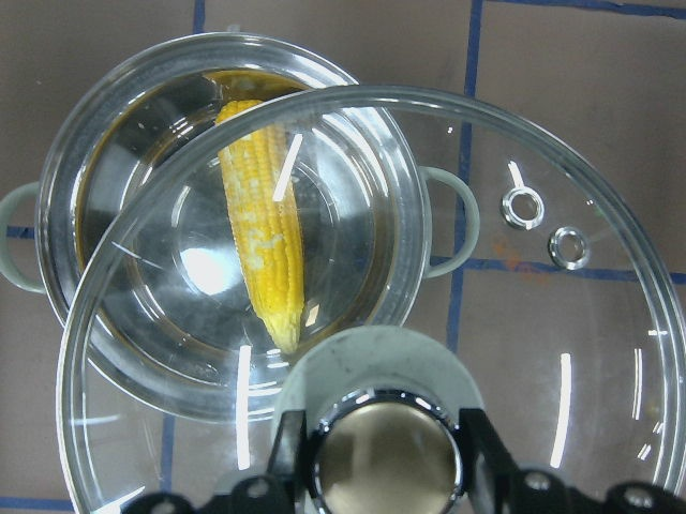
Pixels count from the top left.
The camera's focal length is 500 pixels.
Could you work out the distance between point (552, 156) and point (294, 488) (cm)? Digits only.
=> 16.1
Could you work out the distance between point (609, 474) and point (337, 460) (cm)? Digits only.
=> 41.5
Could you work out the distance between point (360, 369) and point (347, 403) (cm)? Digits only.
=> 1.8
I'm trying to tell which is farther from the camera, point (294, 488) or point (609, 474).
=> point (609, 474)
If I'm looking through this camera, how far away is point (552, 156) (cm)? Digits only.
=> 20.4
